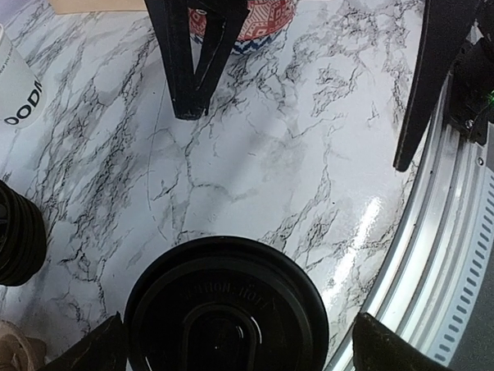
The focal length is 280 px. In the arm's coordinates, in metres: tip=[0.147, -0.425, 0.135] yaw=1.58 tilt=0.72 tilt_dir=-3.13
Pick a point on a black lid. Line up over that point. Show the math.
Black lid: pixel (224, 308)
Where the gripper would land: (239, 334)
Gap right in the image ≈ -0.005 m
Gap up in the image ≈ 0.010 m
Image right, in the arm's axes = (cos(yaw), sin(yaw)) = (cos(1.58), sin(1.58)) = (-0.009, 1.000)
Image up, in the arm's axes = (-sin(yaw), cos(yaw)) = (-1.000, -0.009)
Move = gap right × image right + gap up × image up = -0.005 × (-0.009, 1.000) + 0.010 × (-1.000, -0.009) = (-0.010, -0.005) m
Target = tip + move = (0.147, -0.425) + (-0.010, -0.005) = (0.137, -0.430) m
Distance to move = √((-0.010)² + (-0.005)²) = 0.011 m
Lined up to begin with (within 0.02 m)? 0.011 < 0.02, so yes
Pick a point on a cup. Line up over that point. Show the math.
Cup: pixel (5, 88)
Where the gripper would land: (239, 334)
Gap right in the image ≈ -0.234 m
Gap up in the image ≈ 0.183 m
Image right, in the arm's axes = (cos(yaw), sin(yaw)) = (cos(1.58), sin(1.58)) = (-0.009, 1.000)
Image up, in the arm's axes = (-sin(yaw), cos(yaw)) = (-1.000, -0.009)
Move = gap right × image right + gap up × image up = -0.234 × (-0.009, 1.000) + 0.183 × (-1.000, -0.009) = (-0.181, -0.236) m
Target = tip + move = (0.147, -0.425) + (-0.181, -0.236) = (-0.034, -0.661) m
Distance to move = √((-0.181)² + (-0.236)²) = 0.297 m
Lined up to begin with (within 0.02 m)? 0.297 ≥ 0.02, so no
